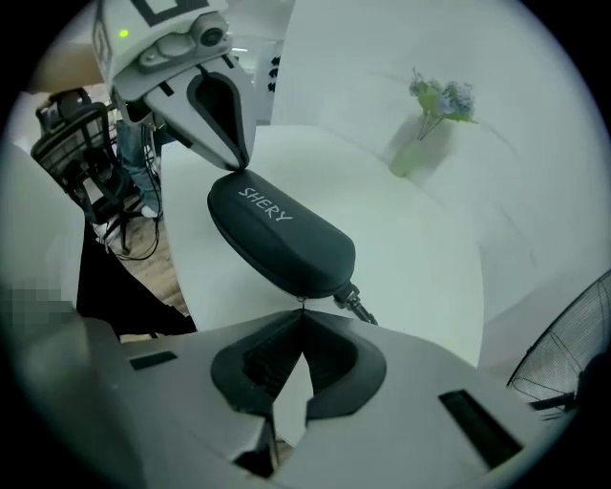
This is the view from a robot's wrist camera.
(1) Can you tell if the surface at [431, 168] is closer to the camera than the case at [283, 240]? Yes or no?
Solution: no
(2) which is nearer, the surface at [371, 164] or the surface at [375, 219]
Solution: the surface at [375, 219]
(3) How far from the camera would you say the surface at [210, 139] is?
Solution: approx. 9.2 cm
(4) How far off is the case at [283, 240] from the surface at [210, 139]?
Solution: approx. 10.5 cm
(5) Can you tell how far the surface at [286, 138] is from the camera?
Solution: approx. 38.3 cm
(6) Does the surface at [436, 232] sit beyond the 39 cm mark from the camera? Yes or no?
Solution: no
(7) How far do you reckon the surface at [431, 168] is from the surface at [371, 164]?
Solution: approx. 19.6 cm
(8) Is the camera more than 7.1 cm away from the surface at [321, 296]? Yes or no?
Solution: yes
